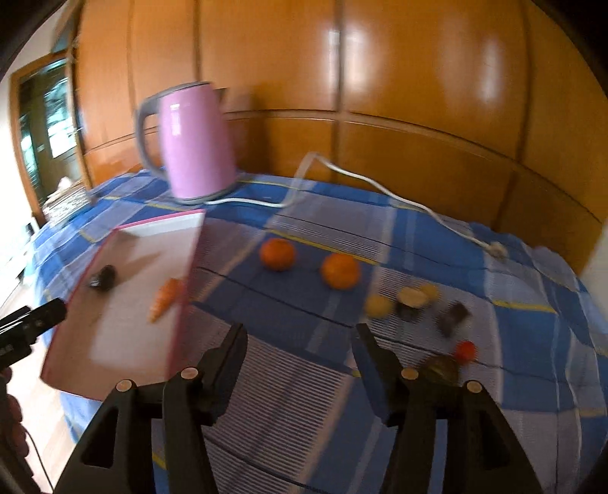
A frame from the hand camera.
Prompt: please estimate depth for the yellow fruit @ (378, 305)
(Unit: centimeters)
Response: The distance from the camera to the yellow fruit @ (378, 305) is 22.6 centimeters.

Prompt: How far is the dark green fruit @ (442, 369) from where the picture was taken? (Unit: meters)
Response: Along the camera's viewing axis, the dark green fruit @ (442, 369) is 0.161 meters out.

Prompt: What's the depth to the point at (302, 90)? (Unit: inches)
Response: Measured from the camera, the point at (302, 90) is 15.2 inches away.

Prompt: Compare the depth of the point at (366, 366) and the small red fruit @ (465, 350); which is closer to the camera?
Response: Between the point at (366, 366) and the small red fruit @ (465, 350), the lens is nearest to the point at (366, 366).

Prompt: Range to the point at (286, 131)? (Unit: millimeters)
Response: The point at (286, 131) is at a depth of 463 millimeters.

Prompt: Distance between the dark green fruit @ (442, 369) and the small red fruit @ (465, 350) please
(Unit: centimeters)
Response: The dark green fruit @ (442, 369) and the small red fruit @ (465, 350) sit about 4.2 centimeters from each other.

